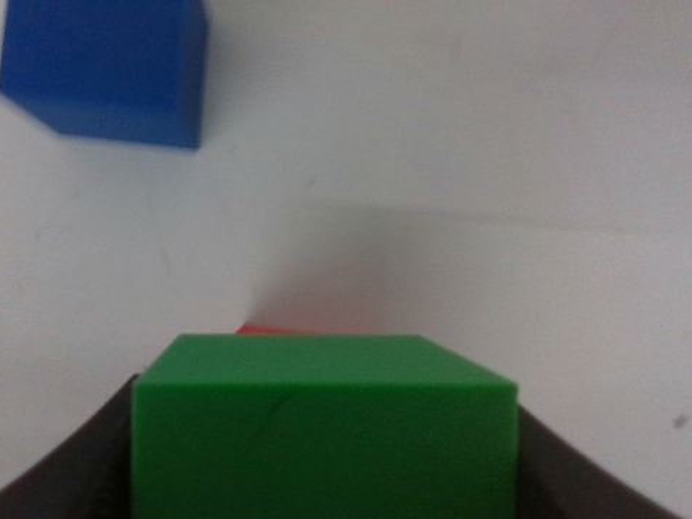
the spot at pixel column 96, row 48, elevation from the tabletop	4.7 centimeters
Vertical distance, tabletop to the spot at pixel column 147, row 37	4.8 centimeters
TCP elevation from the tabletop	10.0 centimeters
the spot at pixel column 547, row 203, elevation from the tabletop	0.0 centimeters
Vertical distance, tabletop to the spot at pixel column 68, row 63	4.6 centimeters
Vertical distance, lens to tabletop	22.1 centimeters
